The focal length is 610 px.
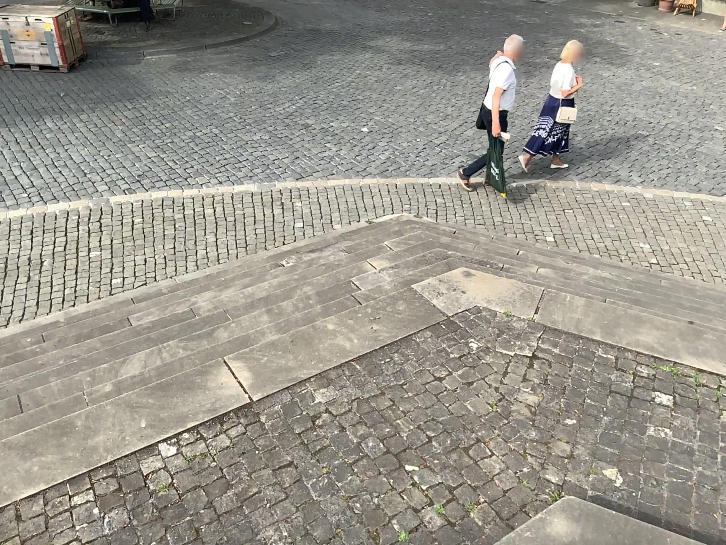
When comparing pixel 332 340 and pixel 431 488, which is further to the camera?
pixel 332 340

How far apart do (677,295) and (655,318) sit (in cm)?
91

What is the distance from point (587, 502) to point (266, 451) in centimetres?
128

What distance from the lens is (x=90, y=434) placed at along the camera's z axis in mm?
2631

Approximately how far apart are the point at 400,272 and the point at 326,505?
81.9 inches

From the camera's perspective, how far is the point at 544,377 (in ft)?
9.60

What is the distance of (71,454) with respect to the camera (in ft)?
8.21

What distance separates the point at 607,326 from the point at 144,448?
2.36 m

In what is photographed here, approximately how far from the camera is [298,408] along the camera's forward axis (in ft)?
9.04

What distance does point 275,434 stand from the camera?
8.63ft

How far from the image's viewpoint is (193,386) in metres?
2.89

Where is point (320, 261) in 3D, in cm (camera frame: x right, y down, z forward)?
(-30, -10, 498)

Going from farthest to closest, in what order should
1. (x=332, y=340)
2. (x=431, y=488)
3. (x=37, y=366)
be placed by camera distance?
1. (x=37, y=366)
2. (x=332, y=340)
3. (x=431, y=488)

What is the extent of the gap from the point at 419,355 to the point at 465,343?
0.26m

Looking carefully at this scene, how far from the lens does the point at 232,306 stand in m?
4.17

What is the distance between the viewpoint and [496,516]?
2.29m

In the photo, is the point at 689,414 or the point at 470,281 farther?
the point at 470,281

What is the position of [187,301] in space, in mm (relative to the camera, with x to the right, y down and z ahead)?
(-1312, 216, 4715)

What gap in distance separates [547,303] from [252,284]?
7.53ft

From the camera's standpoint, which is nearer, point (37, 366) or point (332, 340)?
point (332, 340)

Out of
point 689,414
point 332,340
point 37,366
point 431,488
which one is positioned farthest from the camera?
point 37,366

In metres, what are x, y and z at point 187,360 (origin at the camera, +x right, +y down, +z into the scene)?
(-0.90, 0.47, 3.25)

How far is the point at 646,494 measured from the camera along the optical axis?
7.75 feet
